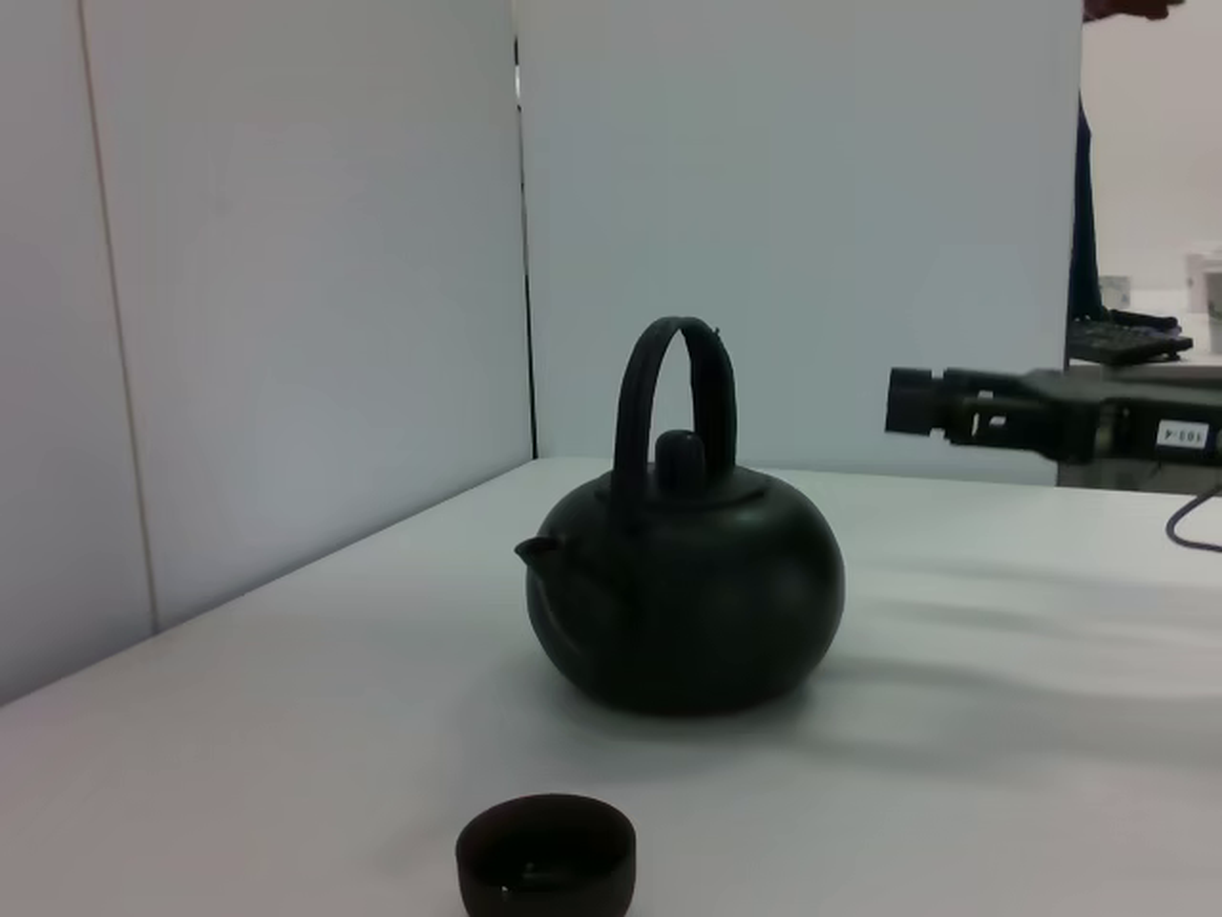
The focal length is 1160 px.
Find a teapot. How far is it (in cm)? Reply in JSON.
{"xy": [684, 574], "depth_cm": 44.6}
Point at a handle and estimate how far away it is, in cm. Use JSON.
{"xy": [715, 409], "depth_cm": 51.3}
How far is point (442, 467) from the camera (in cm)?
86.4
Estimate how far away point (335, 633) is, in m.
0.597
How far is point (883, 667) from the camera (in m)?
0.523
